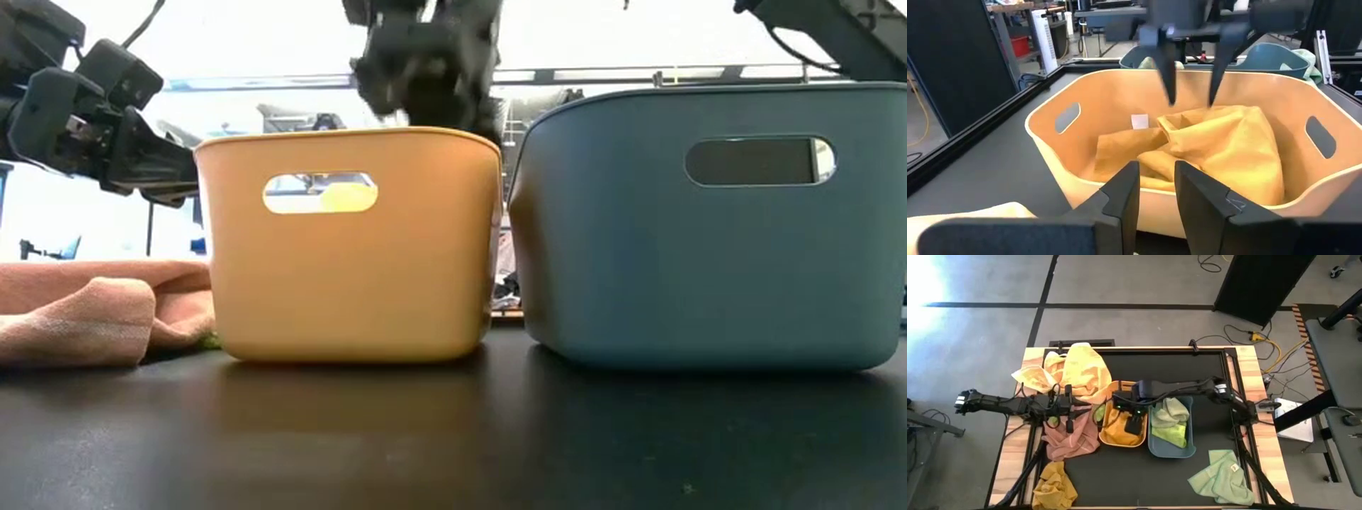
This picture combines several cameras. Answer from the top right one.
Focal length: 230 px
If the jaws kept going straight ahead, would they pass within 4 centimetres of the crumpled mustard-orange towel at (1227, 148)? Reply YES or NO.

NO

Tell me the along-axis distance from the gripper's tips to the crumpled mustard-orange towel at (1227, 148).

105 millimetres or so.

